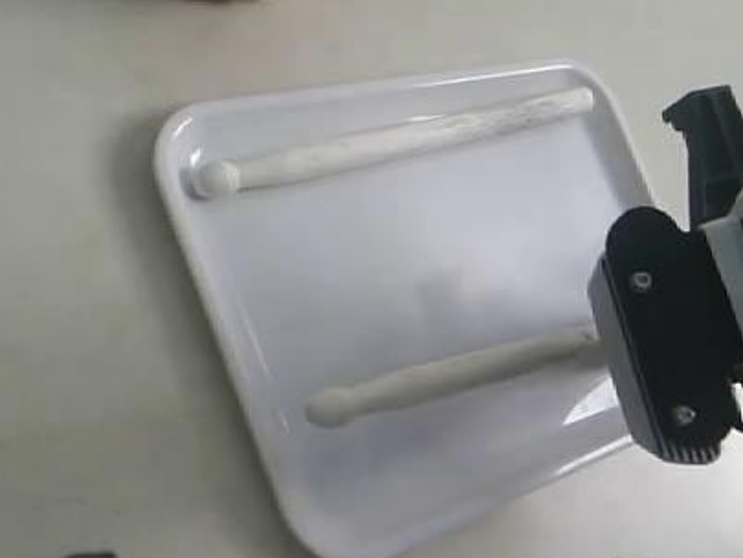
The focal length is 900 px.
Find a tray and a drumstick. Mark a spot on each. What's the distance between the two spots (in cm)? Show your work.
Tray: pixel (342, 279), depth ~ 38.4 cm
Drumstick: pixel (215, 178), depth ~ 35.8 cm
Difference across the image ~ 6.2 cm
Depth difference = 38.4 - 35.8 = 2.6 cm
Total distance = sqrt(difference across the image**2 + depth difference**2) = sqrt(6.2**2 + 2.6**2) = 6.7 cm
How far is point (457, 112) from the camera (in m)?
0.435
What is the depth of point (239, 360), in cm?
34.4
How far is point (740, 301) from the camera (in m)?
0.272
